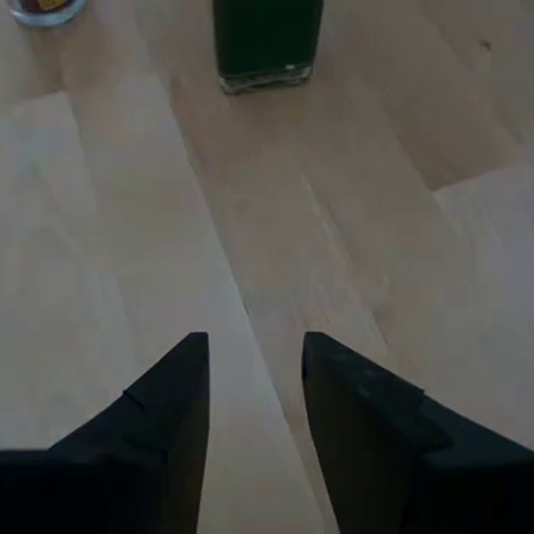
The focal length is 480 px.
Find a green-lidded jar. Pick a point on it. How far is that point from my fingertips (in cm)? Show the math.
Where the fingertips would meet: at (256, 350), depth ≈ 10.9 cm
Green-lidded jar: at (267, 28), depth ≈ 19.1 cm
Forward = object depth - fingertip depth = 19.1 - 10.9 = 8.2 cm
Right of the fingertips ≈ 1.2 cm
Down from the fingertips ≈ -11.4 cm
Distance = √(forward² + right² + down²) = √(8.2² + 1.2² + (-11.4)²) = 14.1 cm
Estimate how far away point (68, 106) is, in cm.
22.2
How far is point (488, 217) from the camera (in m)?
0.187
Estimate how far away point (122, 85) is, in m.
0.224
